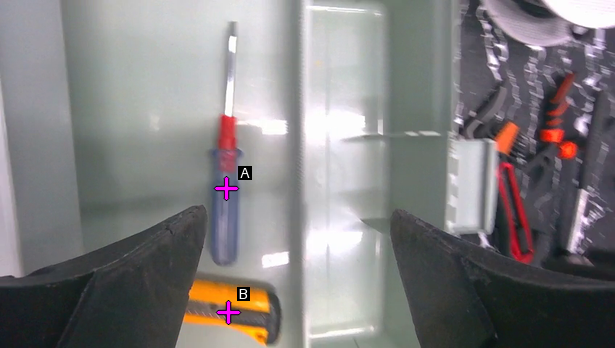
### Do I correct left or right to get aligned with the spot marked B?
Left.

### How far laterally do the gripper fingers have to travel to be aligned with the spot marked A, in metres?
0.048 meters left.

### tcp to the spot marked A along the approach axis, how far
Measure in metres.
Around 0.047 meters.

